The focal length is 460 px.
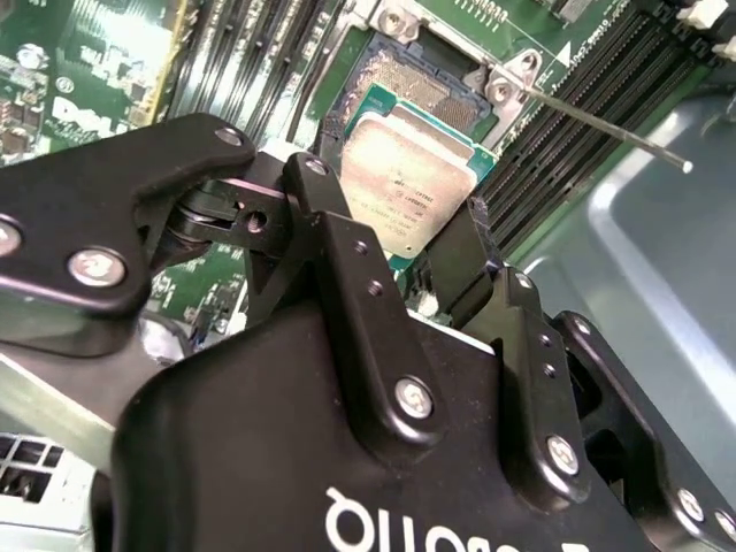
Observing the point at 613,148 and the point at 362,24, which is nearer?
the point at 362,24

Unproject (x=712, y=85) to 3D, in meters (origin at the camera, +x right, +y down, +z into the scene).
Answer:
(0.129, -0.070, 0.168)

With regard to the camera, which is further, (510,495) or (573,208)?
(573,208)

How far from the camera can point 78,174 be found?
0.07 meters

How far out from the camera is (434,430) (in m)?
0.07

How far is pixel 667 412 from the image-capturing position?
14.2 cm

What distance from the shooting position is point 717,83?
0.546 feet

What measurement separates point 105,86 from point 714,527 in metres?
0.21

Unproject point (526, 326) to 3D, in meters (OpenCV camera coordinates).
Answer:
(0.036, 0.012, 0.102)

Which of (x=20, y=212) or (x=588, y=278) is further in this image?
(x=588, y=278)

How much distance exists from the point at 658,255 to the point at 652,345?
3.5 centimetres

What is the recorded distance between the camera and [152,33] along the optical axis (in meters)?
0.15

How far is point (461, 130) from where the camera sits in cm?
17.5

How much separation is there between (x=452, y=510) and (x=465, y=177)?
0.347 feet

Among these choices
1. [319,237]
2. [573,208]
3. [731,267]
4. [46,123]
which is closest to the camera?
[319,237]

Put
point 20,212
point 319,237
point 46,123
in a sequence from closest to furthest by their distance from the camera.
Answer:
point 20,212, point 319,237, point 46,123

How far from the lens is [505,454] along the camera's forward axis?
0.08 m

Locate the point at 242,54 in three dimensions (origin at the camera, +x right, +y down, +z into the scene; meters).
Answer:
(-0.041, -0.074, 0.152)

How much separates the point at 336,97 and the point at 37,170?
4.49 inches

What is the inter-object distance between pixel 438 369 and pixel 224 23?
13.0 cm

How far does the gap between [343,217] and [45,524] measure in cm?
22.7

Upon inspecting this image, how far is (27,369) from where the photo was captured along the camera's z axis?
0.06 metres

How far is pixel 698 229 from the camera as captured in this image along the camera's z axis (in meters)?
0.16
